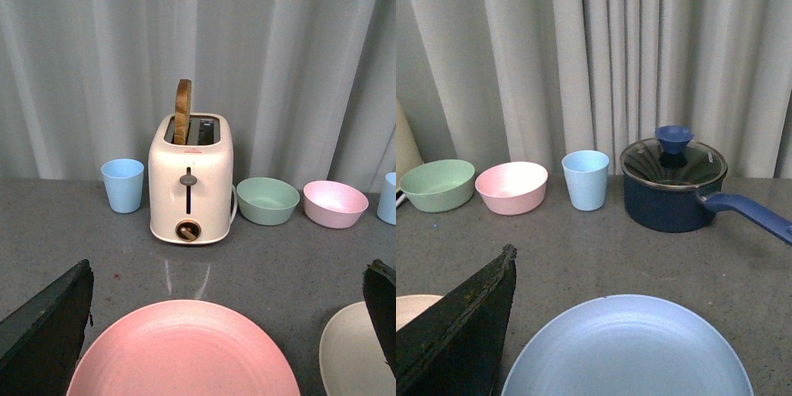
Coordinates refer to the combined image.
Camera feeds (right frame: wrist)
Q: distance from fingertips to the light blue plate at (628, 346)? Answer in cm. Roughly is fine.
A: 32
